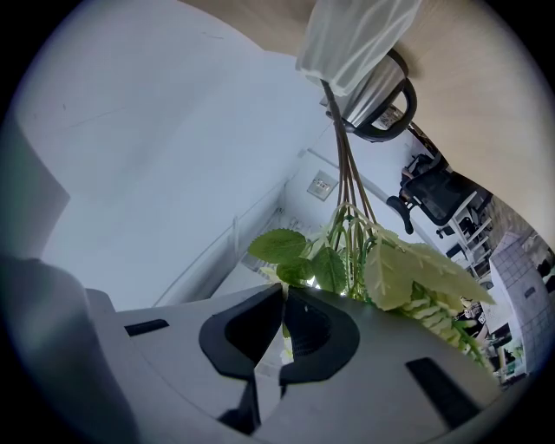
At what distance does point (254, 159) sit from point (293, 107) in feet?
1.952

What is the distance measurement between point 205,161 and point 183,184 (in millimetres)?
150

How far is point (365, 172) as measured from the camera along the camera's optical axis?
83.34 inches

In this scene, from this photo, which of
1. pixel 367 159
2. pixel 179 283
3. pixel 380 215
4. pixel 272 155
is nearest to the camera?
pixel 179 283

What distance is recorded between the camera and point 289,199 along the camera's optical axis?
117.72 inches

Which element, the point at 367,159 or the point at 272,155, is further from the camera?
the point at 367,159

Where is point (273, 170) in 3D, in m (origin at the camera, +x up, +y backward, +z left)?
(0.649, -1.553, 0.115)

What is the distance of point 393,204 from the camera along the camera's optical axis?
866mm

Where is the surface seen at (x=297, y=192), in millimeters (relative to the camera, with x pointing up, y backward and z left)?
(659, -2837, -312)

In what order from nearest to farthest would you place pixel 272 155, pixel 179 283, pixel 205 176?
pixel 205 176
pixel 179 283
pixel 272 155

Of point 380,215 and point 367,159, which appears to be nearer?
point 367,159

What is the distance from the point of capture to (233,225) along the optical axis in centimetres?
140.1

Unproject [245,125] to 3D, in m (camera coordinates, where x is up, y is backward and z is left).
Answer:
(0.556, -0.631, 0.211)

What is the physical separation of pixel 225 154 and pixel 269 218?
2287mm

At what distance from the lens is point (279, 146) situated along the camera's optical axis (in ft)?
4.077

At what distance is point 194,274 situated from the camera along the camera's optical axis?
1194 mm

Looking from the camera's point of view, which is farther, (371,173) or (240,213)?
(371,173)

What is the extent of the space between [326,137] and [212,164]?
84.84 inches

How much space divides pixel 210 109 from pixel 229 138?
0.695ft

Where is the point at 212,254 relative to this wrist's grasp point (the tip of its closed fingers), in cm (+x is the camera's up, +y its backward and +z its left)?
(-32.4, -132.0, 82.4)

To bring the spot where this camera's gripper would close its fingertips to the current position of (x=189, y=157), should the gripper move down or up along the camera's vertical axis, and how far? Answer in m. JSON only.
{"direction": "up", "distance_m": 0.329}

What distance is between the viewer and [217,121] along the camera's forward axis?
455 millimetres

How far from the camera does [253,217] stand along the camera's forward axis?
6.515 feet

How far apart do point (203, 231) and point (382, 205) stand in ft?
9.678

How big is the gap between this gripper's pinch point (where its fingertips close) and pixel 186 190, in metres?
0.667

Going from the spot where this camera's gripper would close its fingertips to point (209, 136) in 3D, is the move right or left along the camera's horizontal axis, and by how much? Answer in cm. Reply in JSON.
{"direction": "left", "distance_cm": 31.8}

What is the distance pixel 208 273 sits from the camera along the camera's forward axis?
161.1 centimetres
